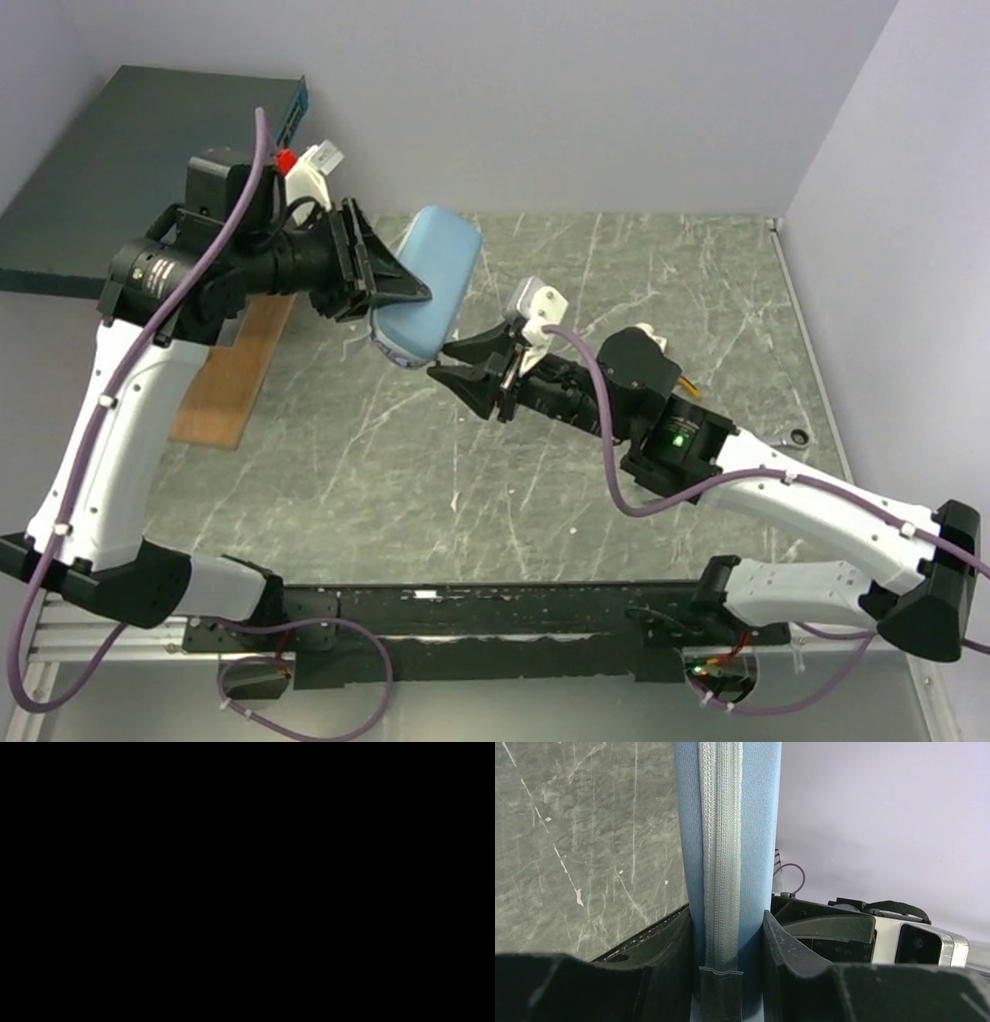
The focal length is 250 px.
Let me know the depth of the point at x=570, y=921.
Answer:
43.1 centimeters
Which is the closer of the two, the point at x=787, y=937 or the point at x=789, y=864?
Answer:
the point at x=787, y=937
How far is the point at x=570, y=921 from the point at x=813, y=943?
Answer:
41.5 centimeters
From this vantage point, how far off is the point at x=813, y=943?
Answer:
22.9 centimeters
Out of the point at x=870, y=774 and the point at x=779, y=851, which one is the farther away?
Answer:
the point at x=779, y=851
In this picture, how far from the camera is the point at x=773, y=992?
Answer:
8.0 centimeters
What is the Euclidean distance between the point at x=773, y=992 and the point at x=779, y=851?
Answer:
86.3 centimeters
